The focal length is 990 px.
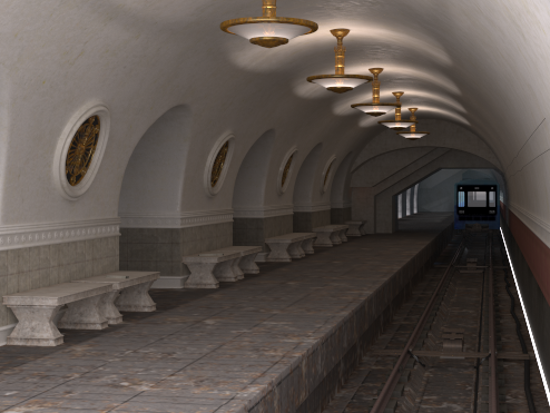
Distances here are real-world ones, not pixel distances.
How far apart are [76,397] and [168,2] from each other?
4.92 m

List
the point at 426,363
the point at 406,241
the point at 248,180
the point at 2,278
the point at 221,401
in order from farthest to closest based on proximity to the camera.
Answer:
the point at 406,241, the point at 248,180, the point at 426,363, the point at 2,278, the point at 221,401

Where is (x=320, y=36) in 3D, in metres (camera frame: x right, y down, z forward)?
(0.70, -2.64, 15.19)

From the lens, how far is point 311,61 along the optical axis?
17.3 metres

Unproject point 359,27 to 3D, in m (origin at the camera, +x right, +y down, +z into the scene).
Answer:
(1.24, -2.65, 14.47)

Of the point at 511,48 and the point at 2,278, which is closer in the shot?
the point at 511,48

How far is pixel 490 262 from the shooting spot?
32644 mm

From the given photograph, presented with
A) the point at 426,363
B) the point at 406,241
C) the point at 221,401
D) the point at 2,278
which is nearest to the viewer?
the point at 221,401

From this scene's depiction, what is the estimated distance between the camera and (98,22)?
10213 millimetres

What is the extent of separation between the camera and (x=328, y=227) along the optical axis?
93.3 feet

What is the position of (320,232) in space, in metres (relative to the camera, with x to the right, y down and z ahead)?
(1.27, 0.72, 27.82)

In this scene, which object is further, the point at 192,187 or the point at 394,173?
the point at 394,173

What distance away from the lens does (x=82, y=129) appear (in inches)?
459

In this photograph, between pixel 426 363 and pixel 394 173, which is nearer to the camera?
pixel 426 363

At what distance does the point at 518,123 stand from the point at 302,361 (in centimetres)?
469

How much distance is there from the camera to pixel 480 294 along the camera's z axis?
25.8 metres

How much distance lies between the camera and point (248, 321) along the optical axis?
39.6 feet

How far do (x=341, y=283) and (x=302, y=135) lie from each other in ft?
23.6

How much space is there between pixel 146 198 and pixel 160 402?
8920 mm

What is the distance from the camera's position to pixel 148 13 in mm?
10879

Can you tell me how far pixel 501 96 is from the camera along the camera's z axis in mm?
12505

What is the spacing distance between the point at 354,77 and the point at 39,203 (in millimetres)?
5346

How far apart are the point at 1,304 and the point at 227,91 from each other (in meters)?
6.59
